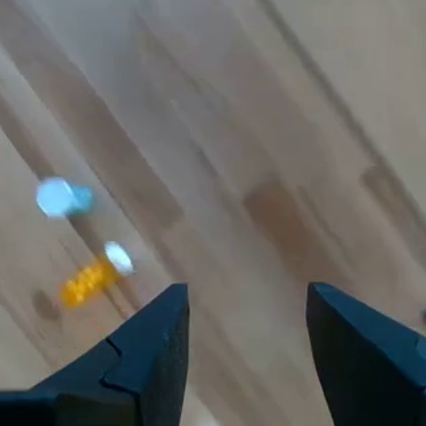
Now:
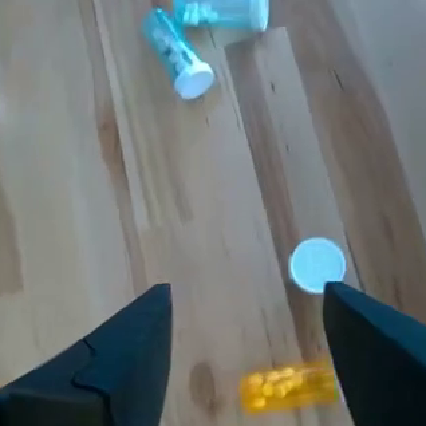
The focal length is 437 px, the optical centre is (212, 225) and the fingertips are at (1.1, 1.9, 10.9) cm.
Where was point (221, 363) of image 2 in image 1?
[47, 285]
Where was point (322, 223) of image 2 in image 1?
[76, 169]
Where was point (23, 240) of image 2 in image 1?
out of view
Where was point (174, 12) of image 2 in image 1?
out of view
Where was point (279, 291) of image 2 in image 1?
[64, 223]
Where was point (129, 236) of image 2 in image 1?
out of view
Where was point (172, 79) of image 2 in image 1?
out of view
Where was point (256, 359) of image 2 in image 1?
[65, 270]
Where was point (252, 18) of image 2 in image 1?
out of view
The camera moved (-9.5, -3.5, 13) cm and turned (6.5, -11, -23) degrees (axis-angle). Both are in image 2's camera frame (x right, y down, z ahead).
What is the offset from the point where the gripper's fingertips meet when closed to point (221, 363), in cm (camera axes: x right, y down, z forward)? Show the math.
Match in image 1: (47, 285)
Lens distortion: small
Without the rotation = (47, 285) rotated by (-6.5, 11, 23) degrees = (115, 280)
Shift in x = 115 - 221 = -106 px
Pixels from centre = 115 - 212 = -97 px
Depth = (focal length * move right - pixels from centre * move ahead) / shift = (437 * (-9.5) - (-97) * 13) / (-106) = (-4151.5 - (-1261)) / (-106) = -2890.5 / (-106) = 27.3 cm
Right of the camera = (x - centre x) * depth / focal length = (221 - 212) * 27.3 / 437 = 0.6 cm
Down from the camera = (y - centre y) * depth / focal length = (363 - 225) * 27.3 / 437 = 8.6 cm
From the fingertips = (right, down, depth) - fingertips = (0.6, 8.6, 27.3) - (1.1, 1.9, 10.9) = (-0.5, 6.7, 16.4) cm
Would the fingertips close on that exact spot? no
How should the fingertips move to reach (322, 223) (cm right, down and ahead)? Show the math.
Match in image 1: (76, 169)
Lens distortion: small
Without the rotation = (76, 169) rotated by (-6.5, 11, 23) degrees = (184, 189)
Shift in x = 184 - 322 = -138 px
Pixels from centre = 184 - 212 = -28 px
Depth = (focal length * move right - pixels from centre * move ahead) / shift = (437 * (-9.5) - (-28) * 13) / (-138) = (-4151.5 - (-364)) / (-138) = -3787.5 / (-138) = 27.4 cm
Right of the camera = (x - centre x) * depth / focal length = (322 - 212) * 27.4 / 437 = 6.9 cm
Down from the camera = (y - centre y) * depth / focal length = (223 - 225) * 27.4 / 437 = -0.1 cm
From the fingertips = (right, down, depth) - fingertips = (6.9, -0.1, 27.4) - (1.1, 1.9, 10.9) = (5.8, -2.0, 16.5) cm
Would the fingertips close on that exact spot? no
